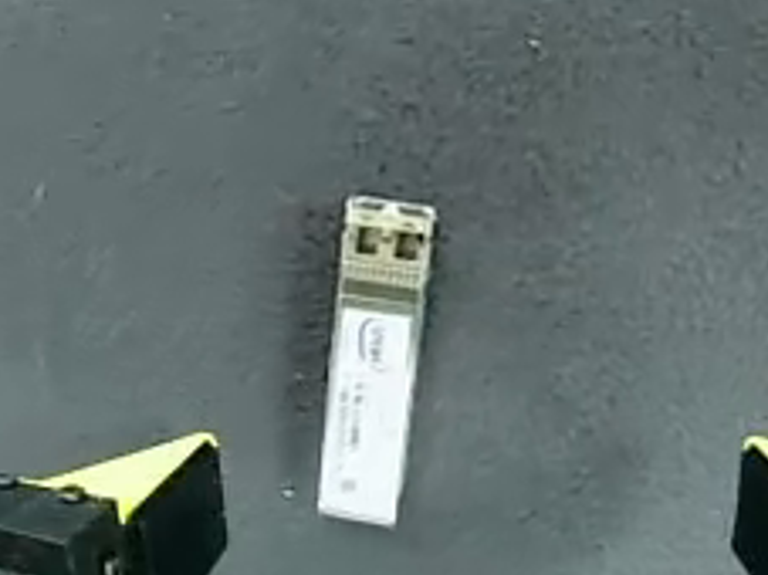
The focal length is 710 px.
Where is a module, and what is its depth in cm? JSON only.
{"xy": [377, 407], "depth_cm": 11.3}
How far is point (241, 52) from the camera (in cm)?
12.0
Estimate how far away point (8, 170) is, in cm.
12.1
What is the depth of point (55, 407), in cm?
12.1
